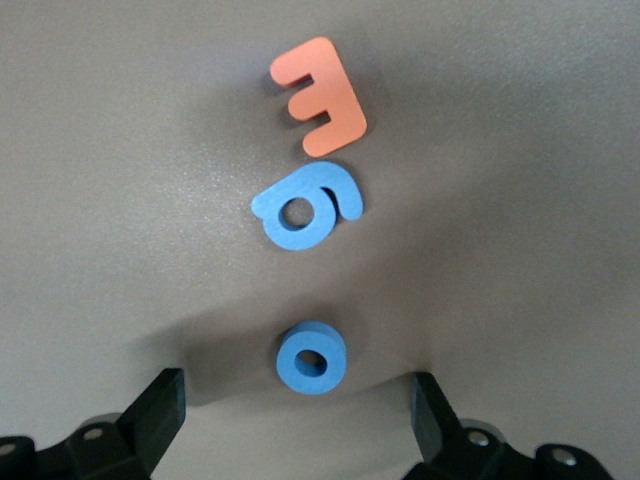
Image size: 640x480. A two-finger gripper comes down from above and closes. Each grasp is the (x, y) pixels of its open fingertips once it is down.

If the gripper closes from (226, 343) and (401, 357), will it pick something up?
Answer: Yes

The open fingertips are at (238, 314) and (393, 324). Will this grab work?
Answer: No

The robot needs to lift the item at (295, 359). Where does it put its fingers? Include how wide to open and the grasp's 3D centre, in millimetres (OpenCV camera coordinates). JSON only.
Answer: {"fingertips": [[250, 344], [376, 365]], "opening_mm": 47, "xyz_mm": [-4, 40, 140]}

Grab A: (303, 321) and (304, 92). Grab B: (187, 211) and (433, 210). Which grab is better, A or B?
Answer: B

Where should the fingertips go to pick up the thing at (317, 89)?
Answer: [[255, 29], [364, 255]]

